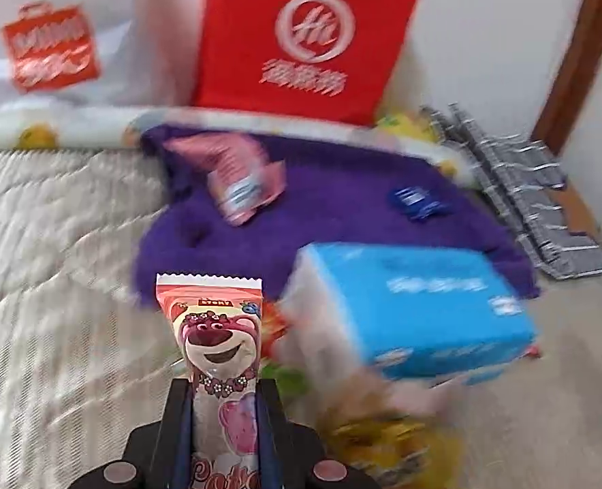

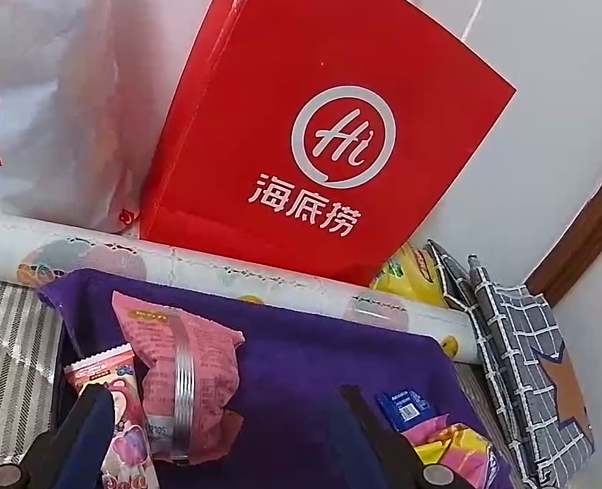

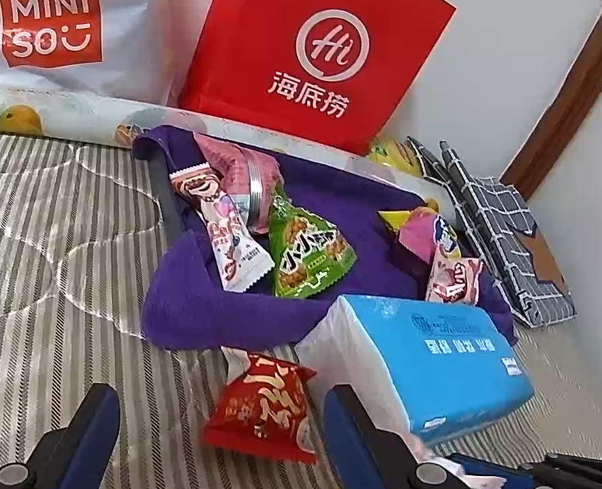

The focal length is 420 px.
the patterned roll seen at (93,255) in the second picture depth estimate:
0.233 metres
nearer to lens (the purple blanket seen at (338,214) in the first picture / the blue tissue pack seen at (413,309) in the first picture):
The blue tissue pack
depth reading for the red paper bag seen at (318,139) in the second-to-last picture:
0.306 metres
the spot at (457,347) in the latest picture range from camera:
0.240 metres
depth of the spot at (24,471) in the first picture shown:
0.141 metres
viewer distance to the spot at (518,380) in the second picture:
0.390 metres
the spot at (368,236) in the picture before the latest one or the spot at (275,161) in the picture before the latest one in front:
The spot at (275,161) in the picture before the latest one
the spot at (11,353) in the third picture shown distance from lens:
0.162 metres
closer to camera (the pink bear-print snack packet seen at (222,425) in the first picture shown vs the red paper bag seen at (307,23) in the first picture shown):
The pink bear-print snack packet
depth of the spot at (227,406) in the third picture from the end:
0.102 metres
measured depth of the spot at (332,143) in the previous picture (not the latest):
0.310 metres
